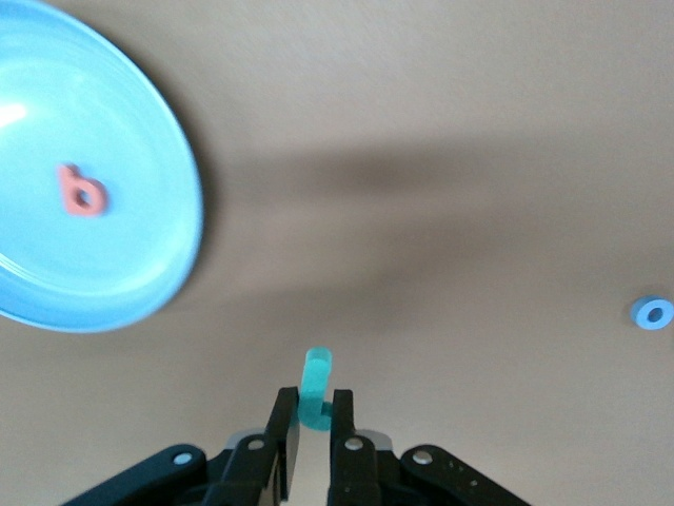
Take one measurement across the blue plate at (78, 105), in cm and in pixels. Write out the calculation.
Actual size ~ 17.8 cm
Edge pixels: (101, 37), (101, 330)
Apparent size = 330 - 37 = 293 px
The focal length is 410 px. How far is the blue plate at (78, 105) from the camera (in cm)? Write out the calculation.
Distance = focal length * actual size / apparent size = 410 * 17.8 / 293 = 24.9 cm
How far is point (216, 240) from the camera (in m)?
0.273
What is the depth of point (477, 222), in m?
0.264
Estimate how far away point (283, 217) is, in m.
0.266
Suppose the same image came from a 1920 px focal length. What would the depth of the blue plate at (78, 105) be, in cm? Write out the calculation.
Distance = focal length * actual size / apparent size = 1920 * 17.8 / 293 = 116.6 cm
